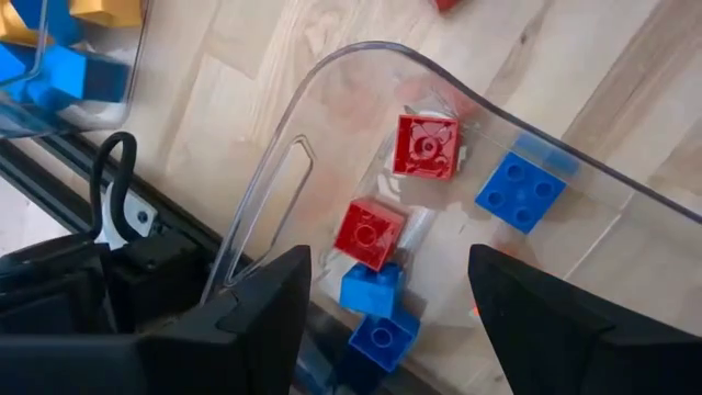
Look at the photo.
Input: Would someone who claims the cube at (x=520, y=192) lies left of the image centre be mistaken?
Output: Yes.
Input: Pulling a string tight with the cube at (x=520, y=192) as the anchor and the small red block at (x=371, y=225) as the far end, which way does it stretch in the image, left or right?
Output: Left.
